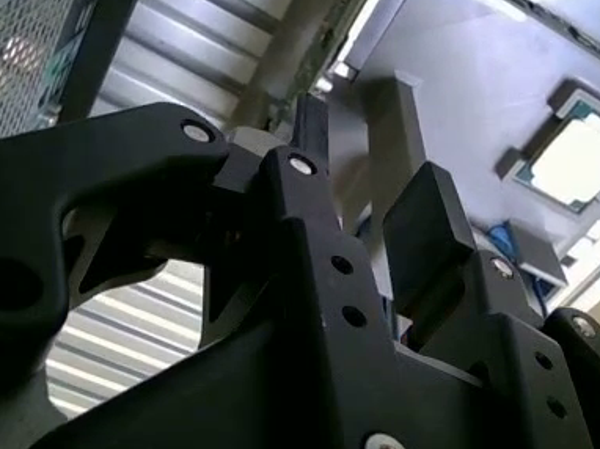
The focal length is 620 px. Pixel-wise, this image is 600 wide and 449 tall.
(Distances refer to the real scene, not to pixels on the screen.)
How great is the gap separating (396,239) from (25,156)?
87mm

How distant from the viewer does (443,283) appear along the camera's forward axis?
121 mm

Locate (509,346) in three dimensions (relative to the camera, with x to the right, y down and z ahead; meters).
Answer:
(0.031, 0.018, 0.091)

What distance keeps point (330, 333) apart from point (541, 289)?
11.78 inches

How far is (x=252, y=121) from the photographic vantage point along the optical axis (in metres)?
0.332

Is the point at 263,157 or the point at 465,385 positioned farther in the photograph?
the point at 263,157

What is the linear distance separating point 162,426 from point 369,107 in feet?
0.899

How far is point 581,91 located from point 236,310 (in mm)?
260

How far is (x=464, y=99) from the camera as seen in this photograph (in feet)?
1.035

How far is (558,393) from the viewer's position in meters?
0.085

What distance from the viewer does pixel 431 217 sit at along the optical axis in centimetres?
13.4

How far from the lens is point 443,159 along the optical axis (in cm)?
33.6

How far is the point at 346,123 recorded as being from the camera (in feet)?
1.077

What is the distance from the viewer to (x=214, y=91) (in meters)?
0.329

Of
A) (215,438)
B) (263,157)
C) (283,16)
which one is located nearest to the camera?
(215,438)

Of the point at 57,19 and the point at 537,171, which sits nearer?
the point at 57,19

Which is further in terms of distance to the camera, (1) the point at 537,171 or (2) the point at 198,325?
(2) the point at 198,325

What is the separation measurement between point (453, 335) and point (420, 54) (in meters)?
0.223

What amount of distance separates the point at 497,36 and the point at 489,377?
24.4 centimetres

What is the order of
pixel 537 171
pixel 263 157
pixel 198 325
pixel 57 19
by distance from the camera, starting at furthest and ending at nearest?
pixel 198 325
pixel 537 171
pixel 57 19
pixel 263 157

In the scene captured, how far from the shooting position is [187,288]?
414mm

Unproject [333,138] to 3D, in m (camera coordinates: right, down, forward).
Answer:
(0.019, -0.046, 0.334)

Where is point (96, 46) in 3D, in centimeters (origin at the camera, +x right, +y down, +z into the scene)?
(-9.6, -8.5, 29.6)
